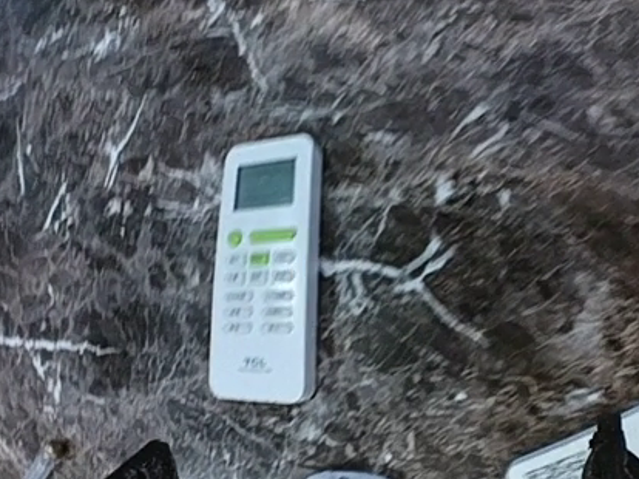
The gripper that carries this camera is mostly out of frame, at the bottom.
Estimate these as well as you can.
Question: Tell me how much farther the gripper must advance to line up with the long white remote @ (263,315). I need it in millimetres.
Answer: 143

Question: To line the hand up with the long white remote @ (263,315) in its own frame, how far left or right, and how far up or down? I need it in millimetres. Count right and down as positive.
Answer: -57, 71

